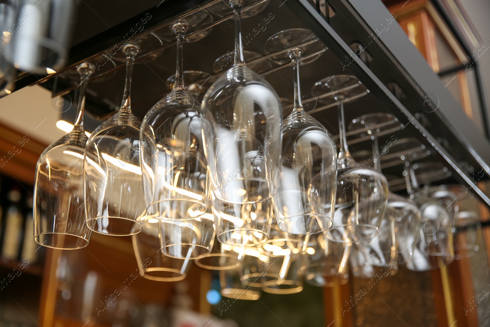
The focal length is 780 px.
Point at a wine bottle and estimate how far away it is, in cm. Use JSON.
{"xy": [29, 235], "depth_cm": 276.1}
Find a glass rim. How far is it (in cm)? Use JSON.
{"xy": [176, 200], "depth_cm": 90.1}
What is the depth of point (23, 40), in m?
0.787
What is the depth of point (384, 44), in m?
1.037
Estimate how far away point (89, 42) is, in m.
1.010
